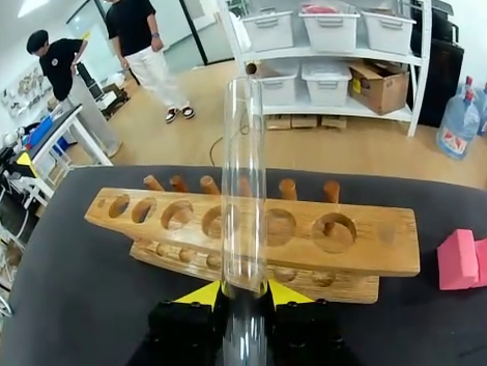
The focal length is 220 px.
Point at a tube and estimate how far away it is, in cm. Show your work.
Pixel: (245, 168)
Opposite edges: (222, 257), (264, 257)
Apparent size = 264 - 222 = 42 px
Real size ≈ 2.1 cm
Depth = focal length · real size / apparent size = 220 · 2.1 / 42 = 11.0 cm
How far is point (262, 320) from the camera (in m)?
0.098
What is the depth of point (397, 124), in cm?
125.6
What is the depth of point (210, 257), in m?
0.185
